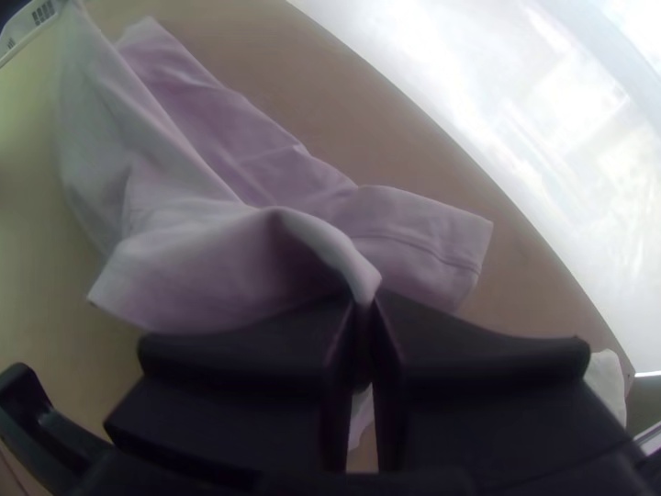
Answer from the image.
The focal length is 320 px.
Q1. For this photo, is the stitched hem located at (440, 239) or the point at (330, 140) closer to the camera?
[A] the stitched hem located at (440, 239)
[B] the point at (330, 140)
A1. A

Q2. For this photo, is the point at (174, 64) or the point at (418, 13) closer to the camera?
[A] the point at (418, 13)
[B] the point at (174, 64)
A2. B

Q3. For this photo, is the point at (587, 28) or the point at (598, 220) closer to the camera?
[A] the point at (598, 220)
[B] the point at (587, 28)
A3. B

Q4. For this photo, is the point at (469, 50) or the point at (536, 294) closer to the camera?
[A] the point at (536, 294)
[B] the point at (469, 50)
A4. A

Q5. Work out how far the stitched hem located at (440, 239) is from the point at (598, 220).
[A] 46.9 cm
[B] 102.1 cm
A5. A

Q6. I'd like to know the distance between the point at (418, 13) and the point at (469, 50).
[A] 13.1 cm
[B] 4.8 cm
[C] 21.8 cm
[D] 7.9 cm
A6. A

